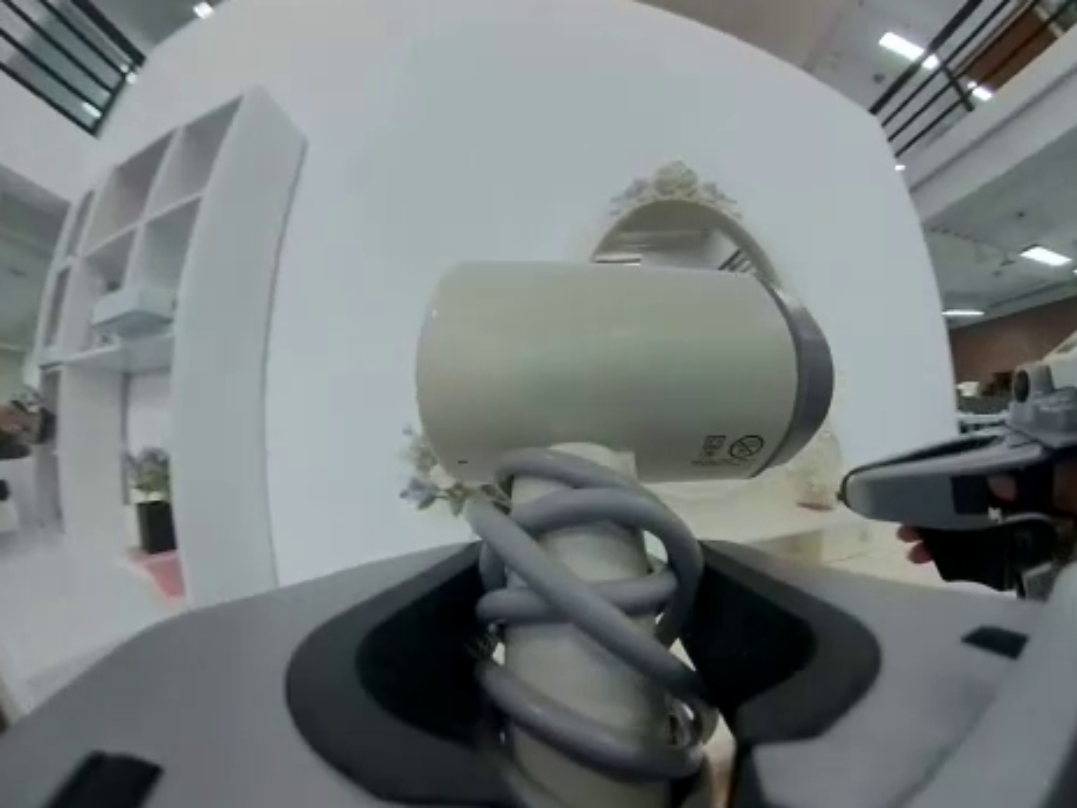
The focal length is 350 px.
> What's the distance from my viewpoint to the barrel at (612, 378) (millimetres)?
94 millimeters
> Let me know whether the barrel at (612, 378) exceeds 100 millimeters in width. (yes/no)
no
